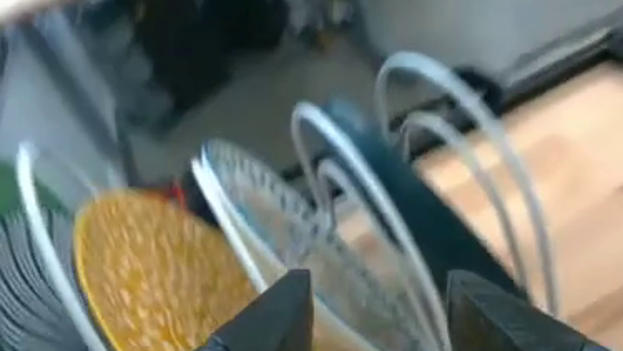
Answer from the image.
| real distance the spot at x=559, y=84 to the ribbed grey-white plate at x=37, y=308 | 0.5 m |
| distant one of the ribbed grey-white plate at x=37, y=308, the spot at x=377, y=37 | The spot at x=377, y=37 |
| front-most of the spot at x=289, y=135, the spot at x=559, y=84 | The spot at x=559, y=84 |
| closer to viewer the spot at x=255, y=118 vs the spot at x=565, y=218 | The spot at x=565, y=218 |
